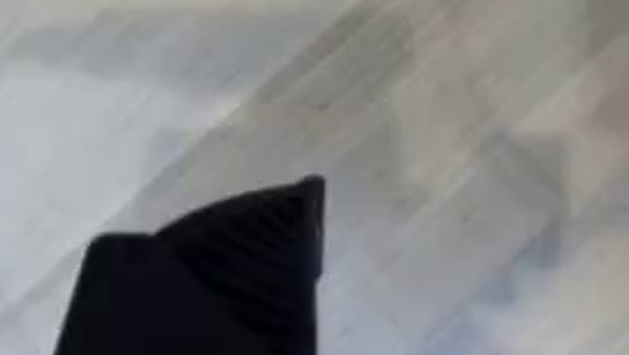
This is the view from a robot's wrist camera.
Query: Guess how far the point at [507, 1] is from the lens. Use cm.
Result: about 38.7 centimeters
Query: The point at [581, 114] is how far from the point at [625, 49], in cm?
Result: about 3.7 centimeters
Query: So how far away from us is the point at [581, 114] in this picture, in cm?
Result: about 39.5 centimeters
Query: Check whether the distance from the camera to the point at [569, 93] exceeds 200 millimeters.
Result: yes
